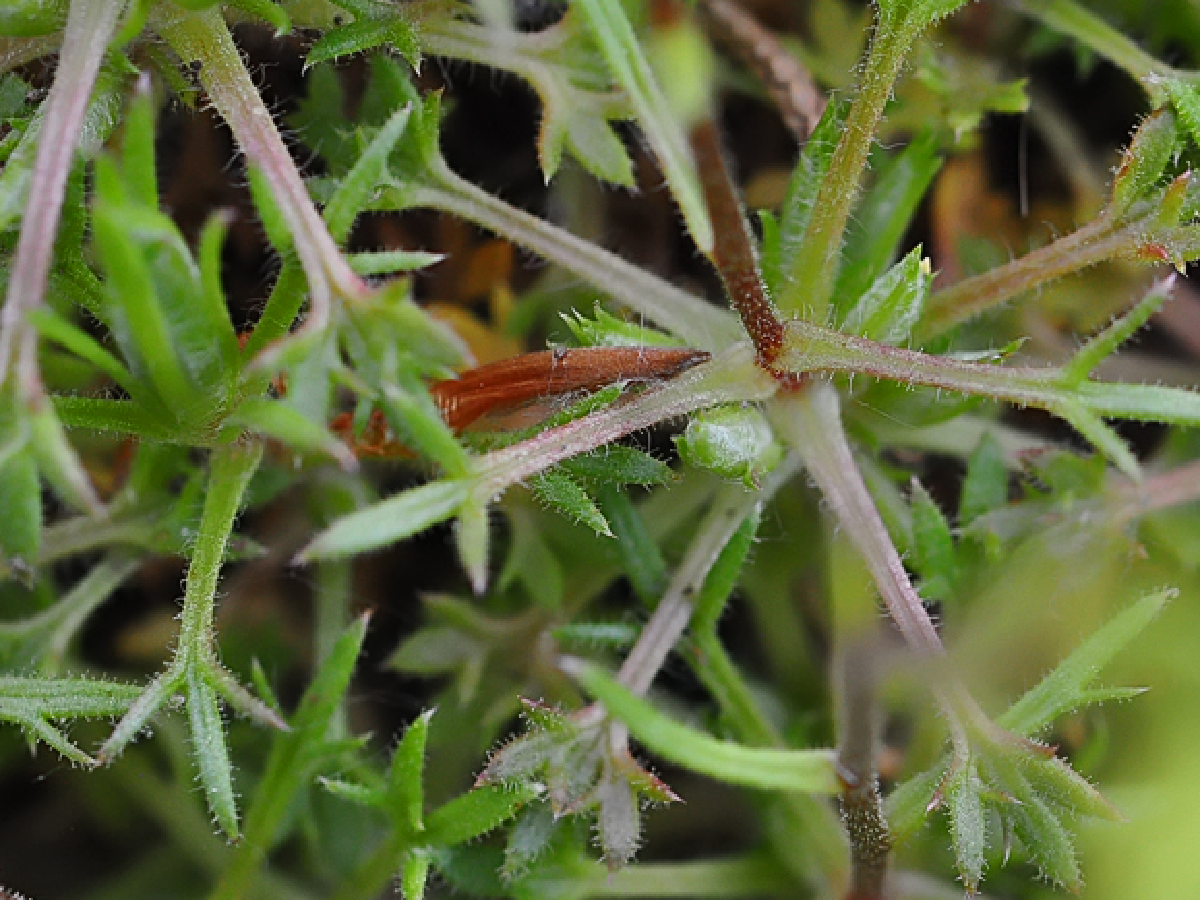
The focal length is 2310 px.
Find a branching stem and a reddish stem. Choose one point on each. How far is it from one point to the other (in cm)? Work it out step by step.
Branching stem: at (265, 156), depth ≈ 6.6 cm
Reddish stem: at (530, 383), depth ≈ 7.1 cm
Gap in the image plane ≈ 0.9 cm
Depth gap = 7.1 − 6.6 = 0.5 cm
Total distance = √(gap in the image plane² + depth gap²) = √(0.9² + 0.5²) = 1.0 cm
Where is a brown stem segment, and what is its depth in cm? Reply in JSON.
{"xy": [863, 778], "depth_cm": 6.8}
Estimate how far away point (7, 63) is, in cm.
6.8
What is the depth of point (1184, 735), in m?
0.081
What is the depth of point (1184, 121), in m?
0.071
